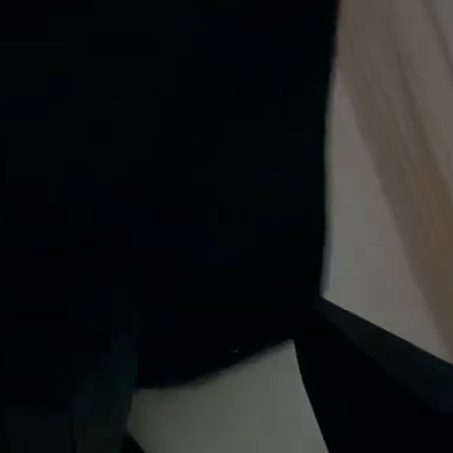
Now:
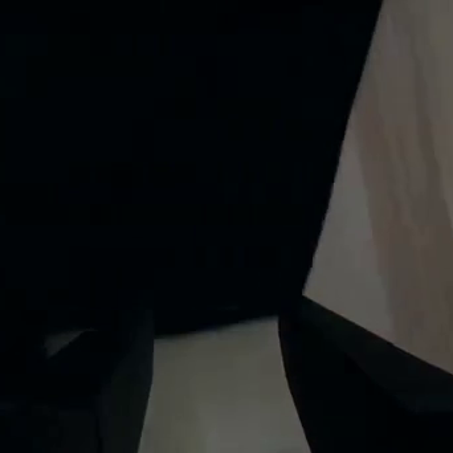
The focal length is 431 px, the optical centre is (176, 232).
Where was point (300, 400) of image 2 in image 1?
on the gripper
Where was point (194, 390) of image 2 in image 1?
[270, 400]
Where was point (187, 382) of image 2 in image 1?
[263, 394]
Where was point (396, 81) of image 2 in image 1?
[377, 68]
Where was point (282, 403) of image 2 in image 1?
hidden
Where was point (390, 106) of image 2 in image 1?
[377, 92]
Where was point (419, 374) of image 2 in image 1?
on the gripper
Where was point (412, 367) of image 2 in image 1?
on the gripper
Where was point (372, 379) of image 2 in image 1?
on the gripper
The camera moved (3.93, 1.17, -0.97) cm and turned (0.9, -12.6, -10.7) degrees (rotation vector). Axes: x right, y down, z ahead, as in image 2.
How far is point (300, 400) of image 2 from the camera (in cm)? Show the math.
Match in image 1: it moves with the camera, so can't triangulate
Depth by eye ≈ 8.9 cm
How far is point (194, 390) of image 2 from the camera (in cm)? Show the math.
Match in image 1: (270, 400)
Lens distortion: small
With the camera's turn undone = (270, 400) rotated by (-0.9, 12.6, 10.7) degrees = (339, 445)
Shift in x = 339 − 194 = 145 px
Pixels from centre = 339 − 176 = 163 px
Depth = (focal length × move right − pixels from centre × move ahead) / shift = (431 × 3.93 − 163 × (-0.97)) / 145 = (1693.83 − (-158.11)) / 145 = 1851.94 / 145 = 12.8 cm
